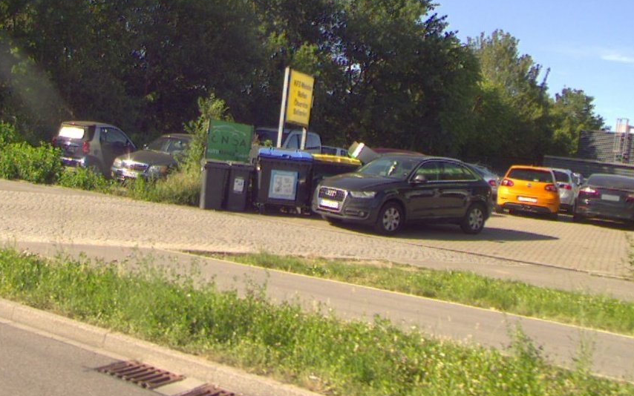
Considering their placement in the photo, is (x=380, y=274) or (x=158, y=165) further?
(x=158, y=165)

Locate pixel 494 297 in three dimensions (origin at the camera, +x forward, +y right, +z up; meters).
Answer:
(9.37, 2.07, -1.15)

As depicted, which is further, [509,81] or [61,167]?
[509,81]

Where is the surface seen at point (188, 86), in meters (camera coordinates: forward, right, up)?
(28.88, -5.18, 4.30)

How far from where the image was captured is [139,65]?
28.5 m

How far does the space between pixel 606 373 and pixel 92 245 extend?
6335 mm

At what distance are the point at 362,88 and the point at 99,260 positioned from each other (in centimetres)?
3472

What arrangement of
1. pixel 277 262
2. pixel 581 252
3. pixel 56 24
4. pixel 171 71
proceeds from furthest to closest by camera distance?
pixel 171 71, pixel 56 24, pixel 581 252, pixel 277 262

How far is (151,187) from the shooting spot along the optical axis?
16.2 metres

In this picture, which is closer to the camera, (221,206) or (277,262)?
(277,262)

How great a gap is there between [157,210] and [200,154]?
2.90 m

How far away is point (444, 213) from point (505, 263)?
298 centimetres

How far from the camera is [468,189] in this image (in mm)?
16485

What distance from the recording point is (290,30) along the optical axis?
35.1m

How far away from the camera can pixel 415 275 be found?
34.4 ft

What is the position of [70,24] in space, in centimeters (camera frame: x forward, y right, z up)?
(2092, -734, 502)

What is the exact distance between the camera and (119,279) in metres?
7.08

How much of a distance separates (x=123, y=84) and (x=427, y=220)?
43.0ft

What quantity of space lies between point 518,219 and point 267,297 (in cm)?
1597

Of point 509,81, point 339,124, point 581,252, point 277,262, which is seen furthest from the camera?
point 509,81

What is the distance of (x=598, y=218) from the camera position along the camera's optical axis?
77.0 feet

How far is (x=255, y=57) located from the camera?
28.5m

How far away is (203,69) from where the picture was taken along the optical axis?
24.9 meters
